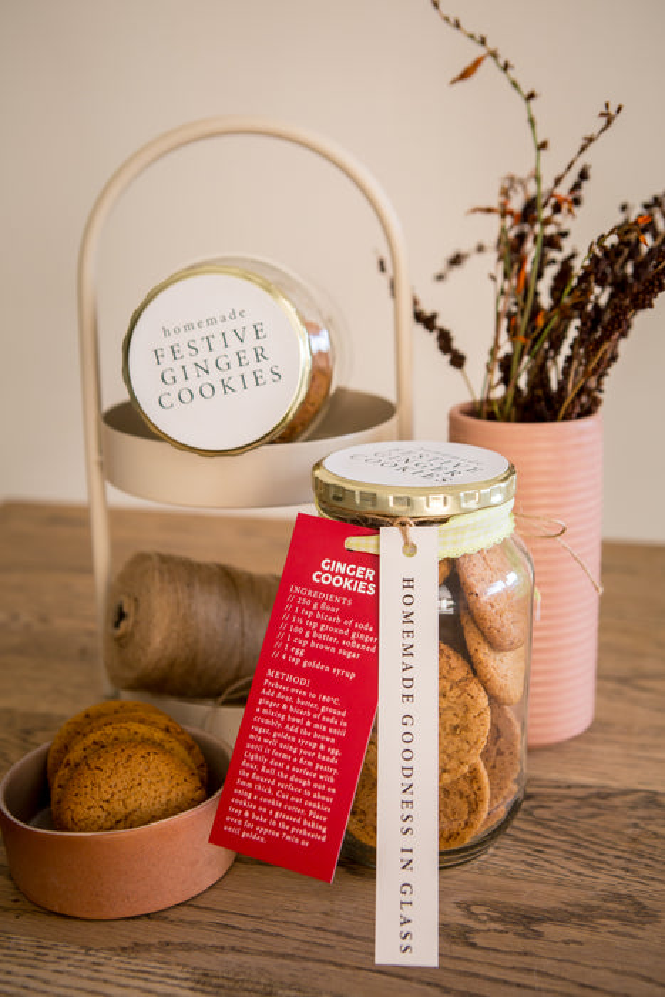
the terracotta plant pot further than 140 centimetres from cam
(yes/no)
No
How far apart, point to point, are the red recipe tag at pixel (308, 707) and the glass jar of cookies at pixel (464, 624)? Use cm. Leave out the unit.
7.1
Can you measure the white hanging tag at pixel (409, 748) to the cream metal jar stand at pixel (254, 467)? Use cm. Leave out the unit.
15.6
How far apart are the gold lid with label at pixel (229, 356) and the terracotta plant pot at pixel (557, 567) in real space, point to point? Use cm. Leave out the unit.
18.4
